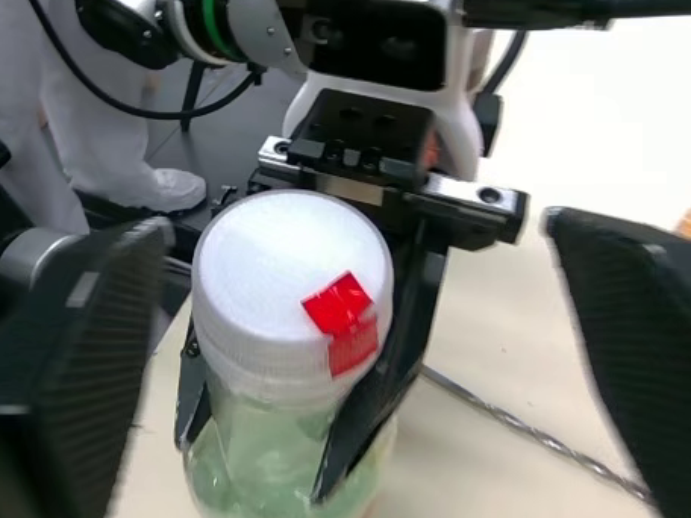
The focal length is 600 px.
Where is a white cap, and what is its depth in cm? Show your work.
Location: (281, 244)
Opposite edges: (293, 191), (293, 406)
Span in the image = 406 - 191 = 215 px
Physical span ≈ 4.2 cm
Depth = focal length · physical span / span in the image = 600 · 4.2 / 215 = 11.7 cm
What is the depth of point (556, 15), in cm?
14.8
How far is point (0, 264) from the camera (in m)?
0.453
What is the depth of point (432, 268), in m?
0.165
